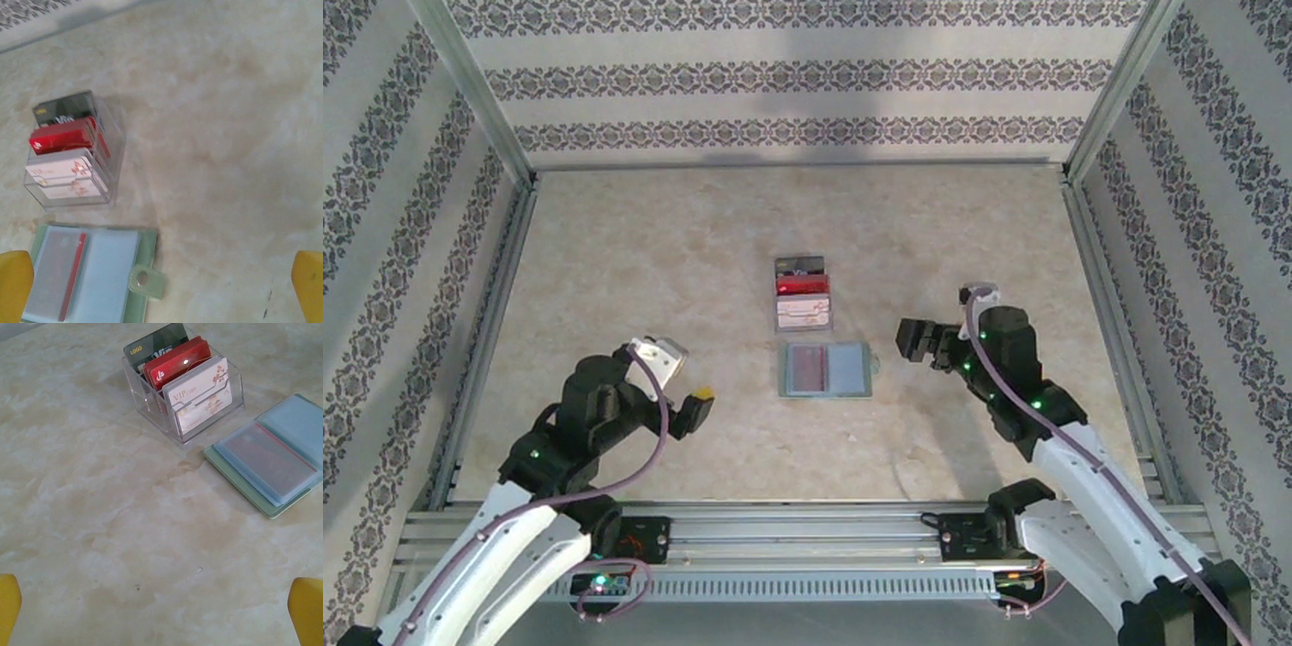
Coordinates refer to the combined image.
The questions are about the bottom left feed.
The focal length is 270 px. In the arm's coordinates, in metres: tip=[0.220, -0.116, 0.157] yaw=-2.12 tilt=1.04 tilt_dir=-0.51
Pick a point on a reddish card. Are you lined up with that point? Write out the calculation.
Reddish card: pixel (268, 462)
Spot straight below the gripper: (165, 634)
Error right in the image ≈ 0.112 m
Error up in the image ≈ 0.160 m
Image right, in the arm's axes = (cos(yaw), sin(yaw)) = (cos(-2.12), sin(-2.12)) = (-0.522, -0.853)
Image up, in the arm's axes = (-sin(yaw), cos(yaw)) = (0.853, -0.522)
Move = error right × image right + error up × image up = 0.112 × (-0.522, -0.853) + 0.160 × (0.853, -0.522) = (0.078, -0.179) m
Target = tip + move = (0.220, -0.116) + (0.078, -0.179) = (0.298, -0.295) m
Length of the move = √(0.078² + (-0.179)²) = 0.195 m
Lined up (within 0.02 m)? 0.195 ≥ 0.02, so no
